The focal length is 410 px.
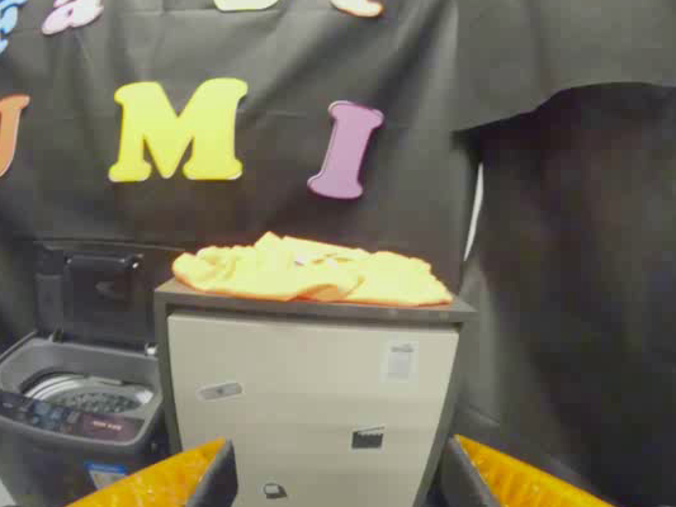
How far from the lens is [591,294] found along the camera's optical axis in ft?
1.964

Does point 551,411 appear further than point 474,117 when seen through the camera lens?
No

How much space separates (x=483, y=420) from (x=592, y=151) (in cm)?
72.2

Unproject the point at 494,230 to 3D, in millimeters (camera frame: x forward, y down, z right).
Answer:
(924, -69, 370)

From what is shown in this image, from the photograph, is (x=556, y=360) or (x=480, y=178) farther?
(x=480, y=178)

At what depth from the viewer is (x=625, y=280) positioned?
52.3cm

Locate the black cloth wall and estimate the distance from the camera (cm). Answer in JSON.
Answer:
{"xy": [669, 243], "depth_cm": 44.2}

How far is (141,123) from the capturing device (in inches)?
36.76

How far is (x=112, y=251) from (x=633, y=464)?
4.175ft

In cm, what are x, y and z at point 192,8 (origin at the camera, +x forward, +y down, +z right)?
(88.9, -80.6, -41.2)

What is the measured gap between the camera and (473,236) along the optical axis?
1.013 metres

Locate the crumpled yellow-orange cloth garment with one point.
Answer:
(313,270)

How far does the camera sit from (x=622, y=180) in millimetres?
536

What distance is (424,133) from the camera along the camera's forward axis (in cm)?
103.3

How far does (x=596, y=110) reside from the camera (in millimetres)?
583

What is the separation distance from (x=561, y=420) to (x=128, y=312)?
3.120 feet

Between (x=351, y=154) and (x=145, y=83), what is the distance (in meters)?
0.609

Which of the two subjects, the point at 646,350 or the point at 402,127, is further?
the point at 402,127

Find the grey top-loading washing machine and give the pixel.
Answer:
(65, 421)

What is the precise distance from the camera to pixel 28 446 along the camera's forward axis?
0.304 m
